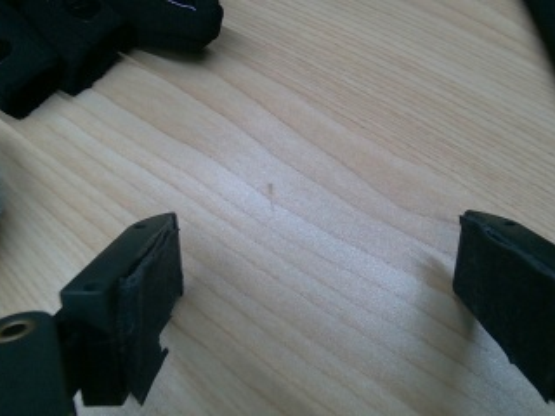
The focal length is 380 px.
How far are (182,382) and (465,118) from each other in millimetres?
124

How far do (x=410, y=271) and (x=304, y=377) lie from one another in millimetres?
41

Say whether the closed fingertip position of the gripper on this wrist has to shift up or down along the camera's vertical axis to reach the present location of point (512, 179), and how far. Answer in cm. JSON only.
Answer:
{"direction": "up", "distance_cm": 1.8}

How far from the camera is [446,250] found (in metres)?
0.109

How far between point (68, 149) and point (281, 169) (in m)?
0.072

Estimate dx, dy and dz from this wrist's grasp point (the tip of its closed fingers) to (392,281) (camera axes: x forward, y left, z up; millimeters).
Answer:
(-8, -21, -12)

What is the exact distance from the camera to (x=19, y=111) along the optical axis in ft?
0.441

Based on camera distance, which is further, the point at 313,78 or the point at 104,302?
the point at 313,78

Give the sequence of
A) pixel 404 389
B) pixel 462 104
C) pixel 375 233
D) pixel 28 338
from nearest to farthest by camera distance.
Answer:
pixel 28 338, pixel 404 389, pixel 375 233, pixel 462 104

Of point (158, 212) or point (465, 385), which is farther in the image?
point (158, 212)

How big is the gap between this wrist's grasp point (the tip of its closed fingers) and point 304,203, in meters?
0.011

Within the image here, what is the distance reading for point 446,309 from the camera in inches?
3.95

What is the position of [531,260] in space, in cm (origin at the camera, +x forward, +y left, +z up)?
(6.8, -4.7, -1.0)

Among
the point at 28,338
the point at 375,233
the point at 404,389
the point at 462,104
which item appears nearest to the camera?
the point at 28,338

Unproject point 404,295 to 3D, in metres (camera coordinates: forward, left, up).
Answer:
(0.102, -0.035, -0.024)

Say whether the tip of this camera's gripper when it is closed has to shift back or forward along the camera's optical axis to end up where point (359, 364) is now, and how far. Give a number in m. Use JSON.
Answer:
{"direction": "back", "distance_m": 0.018}

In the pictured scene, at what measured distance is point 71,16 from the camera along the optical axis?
5.39 inches

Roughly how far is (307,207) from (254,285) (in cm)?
2.9

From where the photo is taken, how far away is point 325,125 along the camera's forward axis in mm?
131

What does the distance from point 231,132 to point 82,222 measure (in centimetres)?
5.5

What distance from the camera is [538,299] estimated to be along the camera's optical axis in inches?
2.61

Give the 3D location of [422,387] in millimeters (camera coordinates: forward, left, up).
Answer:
(91, -36, -44)

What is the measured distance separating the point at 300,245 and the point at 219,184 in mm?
33

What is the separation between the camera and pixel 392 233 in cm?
11.1

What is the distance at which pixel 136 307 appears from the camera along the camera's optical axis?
0.061 m

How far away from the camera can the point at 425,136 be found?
12.9cm

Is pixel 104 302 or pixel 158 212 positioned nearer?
pixel 104 302
